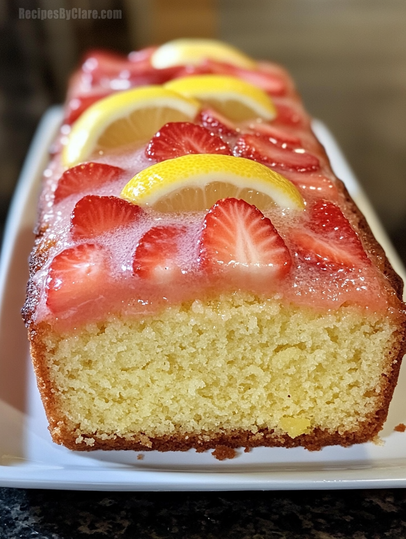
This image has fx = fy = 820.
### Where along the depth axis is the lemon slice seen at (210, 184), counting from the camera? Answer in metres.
Roughly 0.268 metres

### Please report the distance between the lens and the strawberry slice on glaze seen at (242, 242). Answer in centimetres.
Roughly 25.2 centimetres

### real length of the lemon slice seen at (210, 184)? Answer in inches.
Roughly 2.2 inches

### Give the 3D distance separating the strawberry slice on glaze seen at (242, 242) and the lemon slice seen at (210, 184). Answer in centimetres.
Roughly 2.7 centimetres

